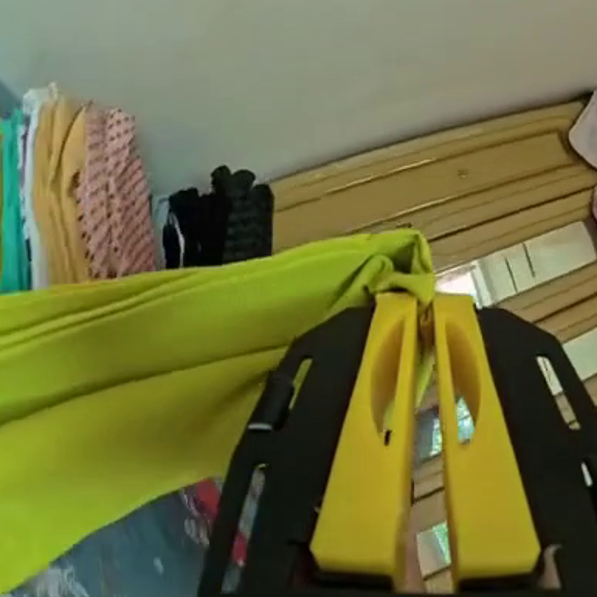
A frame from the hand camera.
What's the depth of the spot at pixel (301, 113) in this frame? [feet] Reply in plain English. Around 5.1 feet.
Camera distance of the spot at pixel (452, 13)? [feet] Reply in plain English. I'd estimate 3.8 feet.
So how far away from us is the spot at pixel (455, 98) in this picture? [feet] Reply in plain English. 5.5 feet, roughly.
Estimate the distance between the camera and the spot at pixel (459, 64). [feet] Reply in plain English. Estimated at 4.7 feet.
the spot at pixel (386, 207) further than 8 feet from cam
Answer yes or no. No
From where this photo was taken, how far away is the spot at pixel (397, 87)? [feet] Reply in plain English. The spot at pixel (397, 87) sits about 5.0 feet away.
